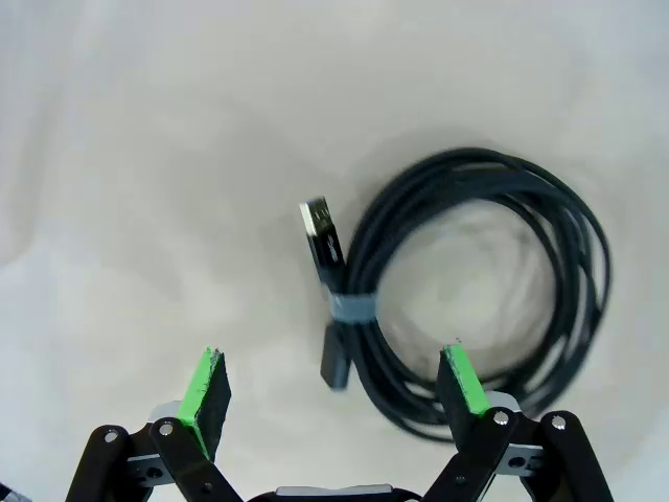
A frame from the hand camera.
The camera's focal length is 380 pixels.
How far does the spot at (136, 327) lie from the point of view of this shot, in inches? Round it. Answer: Approximately 7 inches
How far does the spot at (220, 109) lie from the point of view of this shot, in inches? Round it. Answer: Approximately 6 inches
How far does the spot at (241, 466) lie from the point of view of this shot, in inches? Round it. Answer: Approximately 8 inches
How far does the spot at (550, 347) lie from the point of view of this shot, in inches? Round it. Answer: Approximately 7 inches
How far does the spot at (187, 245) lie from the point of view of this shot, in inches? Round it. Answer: Approximately 7 inches
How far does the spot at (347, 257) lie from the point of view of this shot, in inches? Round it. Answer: Approximately 6 inches
